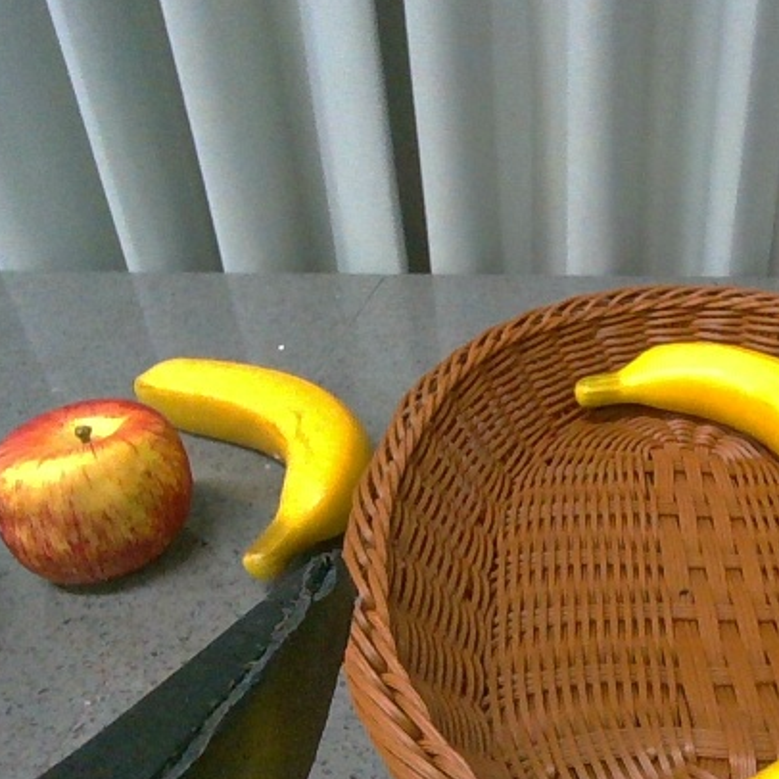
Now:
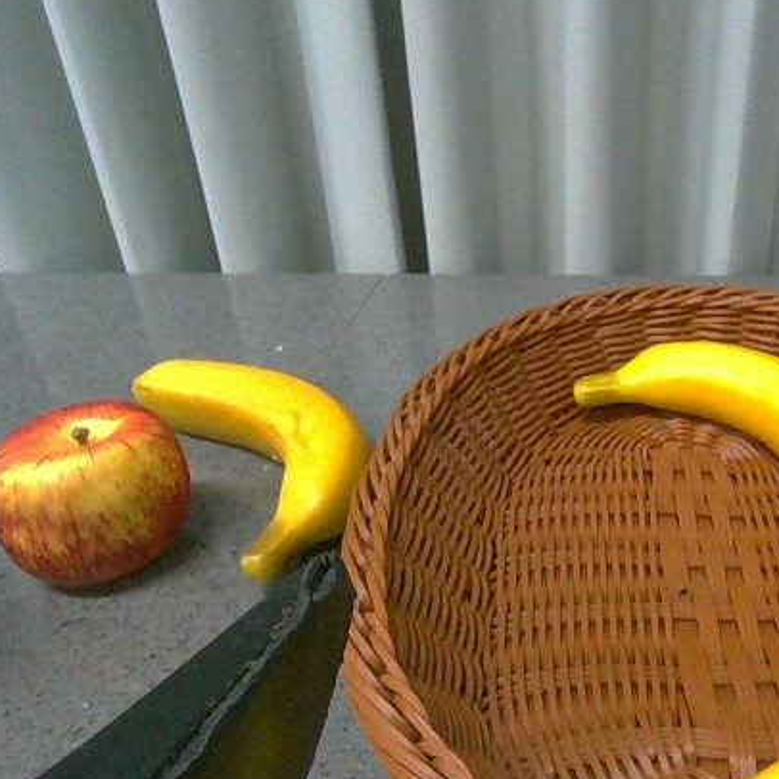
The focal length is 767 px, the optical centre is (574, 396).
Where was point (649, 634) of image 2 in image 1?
[649, 633]
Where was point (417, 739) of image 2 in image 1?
[418, 737]
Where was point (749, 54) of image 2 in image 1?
[751, 56]
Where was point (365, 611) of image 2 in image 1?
[367, 609]
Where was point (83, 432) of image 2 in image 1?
[86, 430]
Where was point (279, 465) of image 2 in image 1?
[280, 464]
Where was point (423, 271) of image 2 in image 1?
[424, 271]
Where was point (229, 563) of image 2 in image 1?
[230, 561]
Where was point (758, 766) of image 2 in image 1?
[758, 766]
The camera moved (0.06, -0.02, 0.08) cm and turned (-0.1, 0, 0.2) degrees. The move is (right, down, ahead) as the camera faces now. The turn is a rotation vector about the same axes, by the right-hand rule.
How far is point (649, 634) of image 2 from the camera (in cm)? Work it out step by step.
Same point in image 1: (649, 633)
Lens distortion: small
Corrected for the turn = (649, 633) rotated by (0.1, 0, -0.2) degrees = (650, 631)
Shift in y = 631 - 634 = -3 px, too small to triangulate
Depth: about 28.0 cm
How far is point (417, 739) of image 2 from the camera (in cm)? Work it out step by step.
Same point in image 1: (418, 737)
Lens distortion: small
Corrected for the turn = (418, 737) rotated by (0.1, 0, -0.2) degrees = (419, 736)
Shift in y = 736 - 739 = -3 px, too small to triangulate
Depth: about 17.9 cm
